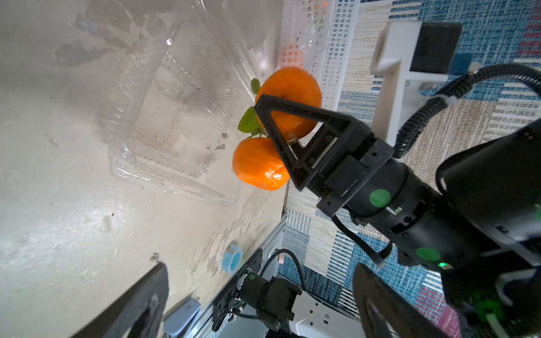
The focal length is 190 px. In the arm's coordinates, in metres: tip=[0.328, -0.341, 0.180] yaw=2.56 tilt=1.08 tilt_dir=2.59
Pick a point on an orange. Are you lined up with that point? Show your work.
Orange: at (260, 169)
Spot straight below the gripper: (99, 187)
Error right in the image: about 0.090 m
Error up in the image: about 0.002 m
Image right, in the arm's axes = (cos(yaw), sin(yaw)) = (cos(2.56), sin(2.56)) = (-0.836, 0.549)
Image up, in the arm's axes = (-sin(yaw), cos(yaw)) = (-0.549, -0.836)
Move = error right * image right + error up * image up = 0.090 * (-0.836, 0.549) + 0.002 * (-0.549, -0.836) = (-0.076, 0.048) m
Target = tip + move = (0.328, -0.341) + (-0.076, 0.048) = (0.252, -0.293) m
Length of the move = sqrt((-0.076)^2 + 0.048^2) = 0.090 m
Lined up (within 0.02 m)? 0.090 >= 0.02, so no
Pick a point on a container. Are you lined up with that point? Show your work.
Container: at (205, 46)
Spot straight below the gripper: (99, 187)
Error right in the image: about 0.140 m
Error up in the image: about 0.110 m
Image right, in the arm's axes = (cos(yaw), sin(yaw)) = (cos(2.56), sin(2.56)) = (-0.836, 0.549)
Image up, in the arm's axes = (-sin(yaw), cos(yaw)) = (-0.549, -0.836)
Move = error right * image right + error up * image up = 0.140 * (-0.836, 0.549) + 0.110 * (-0.549, -0.836) = (-0.177, -0.015) m
Target = tip + move = (0.328, -0.341) + (-0.177, -0.015) = (0.151, -0.356) m
Length of the move = sqrt((-0.177)^2 + (-0.015)^2) = 0.178 m
Lined up (within 0.02 m)? 0.178 >= 0.02, so no
